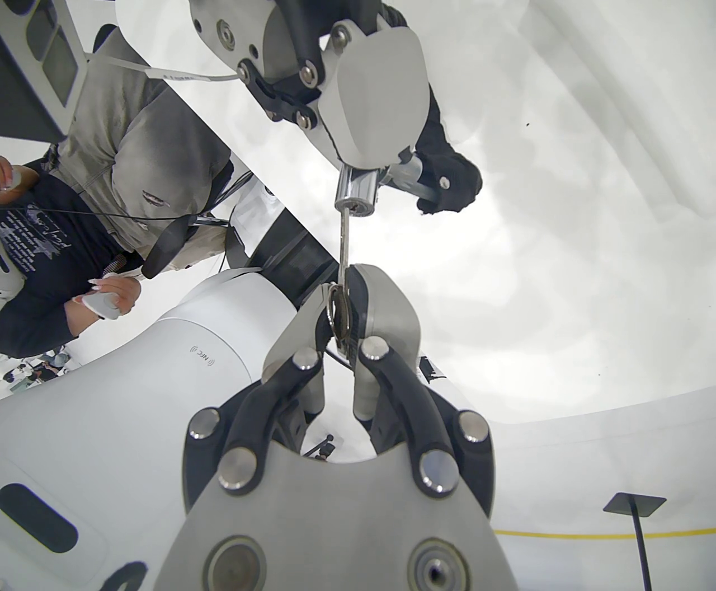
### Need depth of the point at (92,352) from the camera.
approx. 374.5 centimeters

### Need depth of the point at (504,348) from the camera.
approx. 42.3 centimeters

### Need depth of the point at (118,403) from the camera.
approx. 28.4 centimeters

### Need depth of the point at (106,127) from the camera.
approx. 55.6 centimeters

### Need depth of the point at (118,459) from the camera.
approx. 24.7 centimeters

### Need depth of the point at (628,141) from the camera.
approx. 23.3 centimeters

